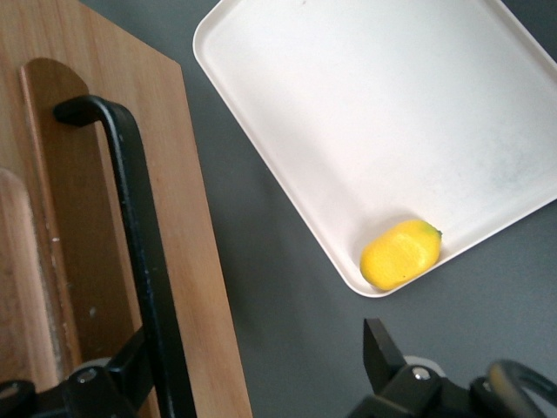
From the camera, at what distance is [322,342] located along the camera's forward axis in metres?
0.387

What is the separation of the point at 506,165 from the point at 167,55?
0.414 m

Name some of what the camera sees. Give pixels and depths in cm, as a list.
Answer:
- handle bar (148,261): 12.0 cm

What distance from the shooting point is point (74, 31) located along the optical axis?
0.166 m

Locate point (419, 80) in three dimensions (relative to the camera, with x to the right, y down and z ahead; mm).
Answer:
(138, -129, 335)

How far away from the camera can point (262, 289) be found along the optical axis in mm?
410

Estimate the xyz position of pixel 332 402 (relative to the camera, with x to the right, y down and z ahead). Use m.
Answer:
(0.058, 0.225, 0.386)

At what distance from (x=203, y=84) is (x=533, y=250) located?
1.325ft

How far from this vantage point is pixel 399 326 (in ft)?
1.171

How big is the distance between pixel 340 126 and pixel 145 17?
307 mm

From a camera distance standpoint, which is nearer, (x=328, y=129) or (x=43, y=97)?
(x=43, y=97)

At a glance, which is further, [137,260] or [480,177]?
[480,177]

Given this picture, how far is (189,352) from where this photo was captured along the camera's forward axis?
183 mm

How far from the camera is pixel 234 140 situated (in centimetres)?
41.1

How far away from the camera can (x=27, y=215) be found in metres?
0.125

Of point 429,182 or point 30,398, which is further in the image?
point 429,182

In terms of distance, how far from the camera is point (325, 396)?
390 mm

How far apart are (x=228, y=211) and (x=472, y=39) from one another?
0.315 metres
